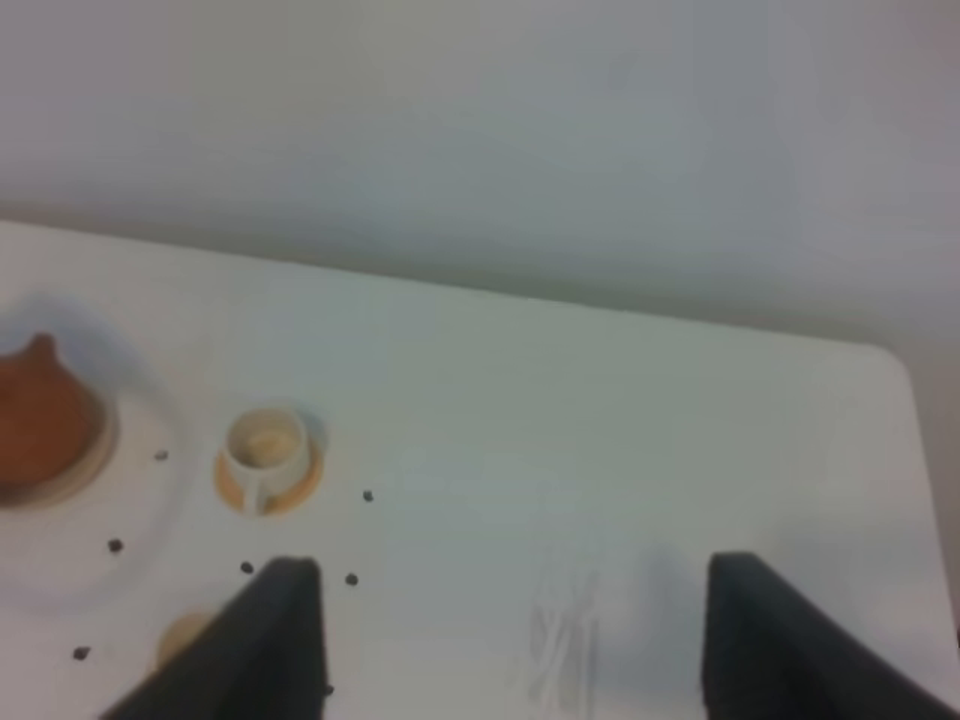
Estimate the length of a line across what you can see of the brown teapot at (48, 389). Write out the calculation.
Physical span: about 9.7 cm
Edges: (48, 335), (48, 479)
Span in the image = 479 - 335 = 144 px
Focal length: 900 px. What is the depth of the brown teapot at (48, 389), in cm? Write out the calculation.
Distance = focal length * physical span / span in the image = 900 * 9.7 / 144 = 60.6 cm
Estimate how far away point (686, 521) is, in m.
0.642
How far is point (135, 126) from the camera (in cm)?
70.6
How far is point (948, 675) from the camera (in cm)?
58.7
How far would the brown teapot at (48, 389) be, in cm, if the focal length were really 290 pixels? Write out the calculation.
Distance = focal length * physical span / span in the image = 290 * 9.7 / 144 = 19.5 cm
